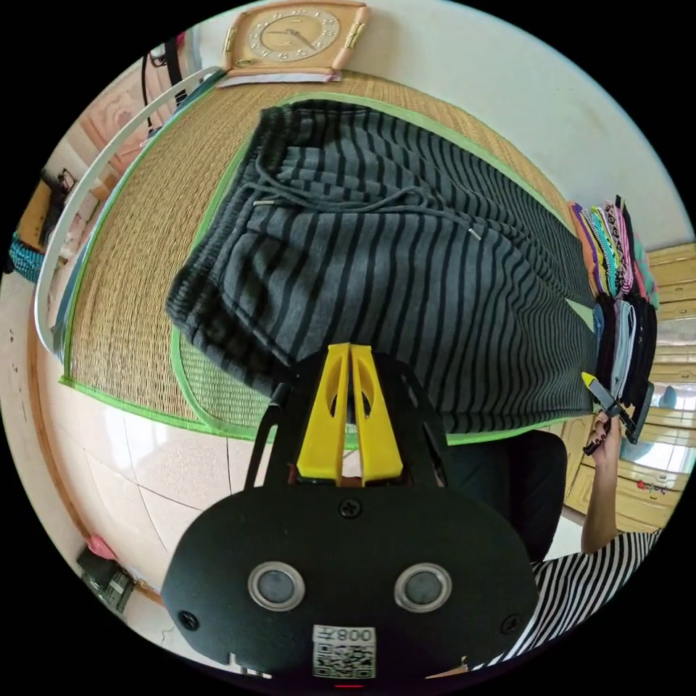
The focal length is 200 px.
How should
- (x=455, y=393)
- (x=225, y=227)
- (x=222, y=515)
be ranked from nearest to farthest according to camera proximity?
(x=222, y=515) → (x=225, y=227) → (x=455, y=393)

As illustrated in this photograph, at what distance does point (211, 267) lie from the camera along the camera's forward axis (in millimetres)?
153

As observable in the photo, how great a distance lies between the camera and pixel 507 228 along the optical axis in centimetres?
21.7

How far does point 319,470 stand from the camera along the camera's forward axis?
0.200ft

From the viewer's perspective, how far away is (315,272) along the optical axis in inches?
7.10

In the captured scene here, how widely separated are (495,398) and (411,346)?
150mm

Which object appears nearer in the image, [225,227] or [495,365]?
[225,227]

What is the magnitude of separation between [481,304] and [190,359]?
33.2 centimetres

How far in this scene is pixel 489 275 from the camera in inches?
8.45

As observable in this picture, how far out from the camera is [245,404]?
7.27 inches

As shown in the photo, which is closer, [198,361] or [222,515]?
[222,515]

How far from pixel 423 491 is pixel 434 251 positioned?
9.20 inches

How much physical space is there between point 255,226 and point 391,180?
17.1cm

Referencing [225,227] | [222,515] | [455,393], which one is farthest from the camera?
[455,393]

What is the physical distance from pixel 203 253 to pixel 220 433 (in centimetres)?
18.2

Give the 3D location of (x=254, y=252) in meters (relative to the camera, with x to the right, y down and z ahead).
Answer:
(-0.090, -0.094, 0.161)

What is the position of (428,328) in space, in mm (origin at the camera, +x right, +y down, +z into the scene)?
(81, -28, 207)

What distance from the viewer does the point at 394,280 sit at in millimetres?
199

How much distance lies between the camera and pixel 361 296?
0.629 ft

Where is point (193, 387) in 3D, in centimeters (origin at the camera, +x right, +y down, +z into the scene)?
(-15.9, 3.3, 16.7)

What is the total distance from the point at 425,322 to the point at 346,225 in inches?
5.14

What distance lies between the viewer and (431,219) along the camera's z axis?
7.73 inches
